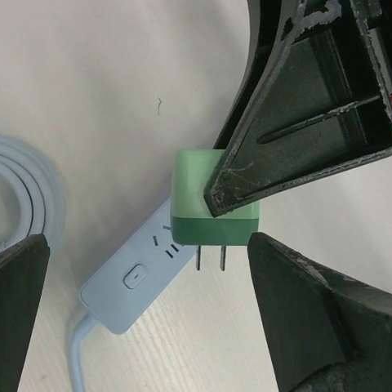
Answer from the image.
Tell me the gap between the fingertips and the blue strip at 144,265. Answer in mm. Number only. 109
